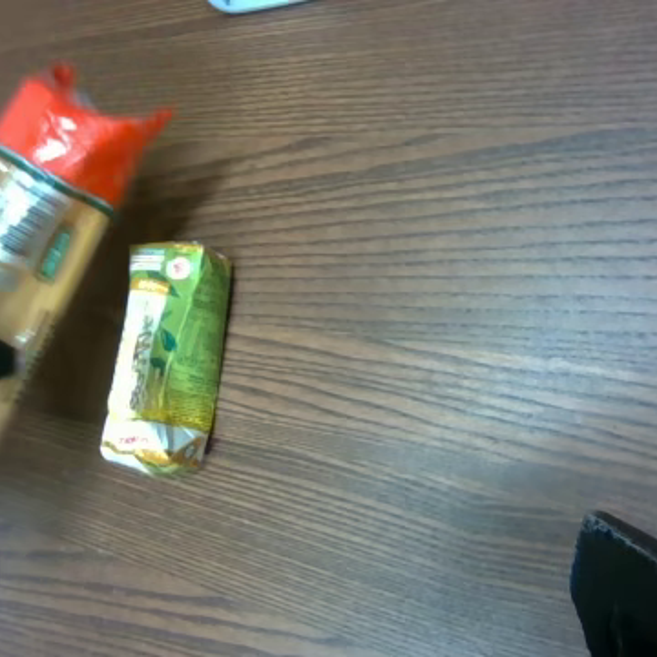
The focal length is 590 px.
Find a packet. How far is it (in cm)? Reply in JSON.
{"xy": [165, 391], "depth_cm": 34.1}
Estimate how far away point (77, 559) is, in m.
0.40
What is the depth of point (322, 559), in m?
0.33
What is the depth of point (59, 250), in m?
0.32
